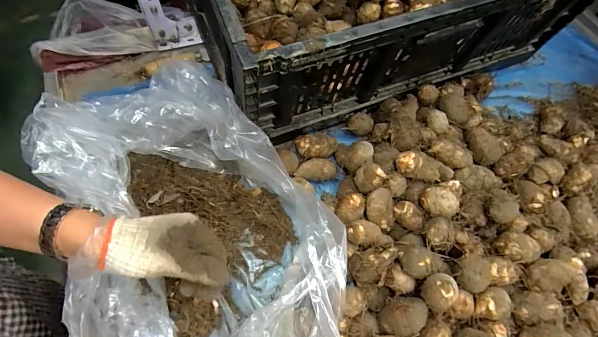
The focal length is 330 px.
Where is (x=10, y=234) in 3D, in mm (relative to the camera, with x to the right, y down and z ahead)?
(-272, 62, 310)

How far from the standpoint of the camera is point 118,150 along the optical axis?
47.2 centimetres

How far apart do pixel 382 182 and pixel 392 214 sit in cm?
4.4

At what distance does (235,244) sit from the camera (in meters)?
0.459

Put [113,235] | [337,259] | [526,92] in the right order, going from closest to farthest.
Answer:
[113,235], [337,259], [526,92]

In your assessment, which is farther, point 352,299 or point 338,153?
point 338,153

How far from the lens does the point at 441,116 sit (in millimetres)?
522

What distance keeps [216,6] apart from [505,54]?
52.8 cm

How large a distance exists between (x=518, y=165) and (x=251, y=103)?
389 mm

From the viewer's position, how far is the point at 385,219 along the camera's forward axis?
1.451ft

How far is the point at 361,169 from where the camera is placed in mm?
464

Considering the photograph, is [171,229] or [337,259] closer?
[171,229]

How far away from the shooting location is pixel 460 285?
1.241ft

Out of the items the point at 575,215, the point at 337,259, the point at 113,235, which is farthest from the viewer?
the point at 575,215

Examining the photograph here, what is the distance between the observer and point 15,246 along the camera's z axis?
0.319m

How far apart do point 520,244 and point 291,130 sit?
13.35 inches

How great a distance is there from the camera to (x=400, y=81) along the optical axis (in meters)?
0.545

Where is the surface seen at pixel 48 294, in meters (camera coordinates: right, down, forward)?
(-0.453, 0.227, 0.594)

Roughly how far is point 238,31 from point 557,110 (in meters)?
0.560

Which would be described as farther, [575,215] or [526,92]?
[526,92]

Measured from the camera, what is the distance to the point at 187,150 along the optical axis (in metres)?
0.473

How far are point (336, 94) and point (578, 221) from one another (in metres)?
0.373

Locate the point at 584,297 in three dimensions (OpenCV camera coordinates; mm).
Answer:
(345, 155, 397)
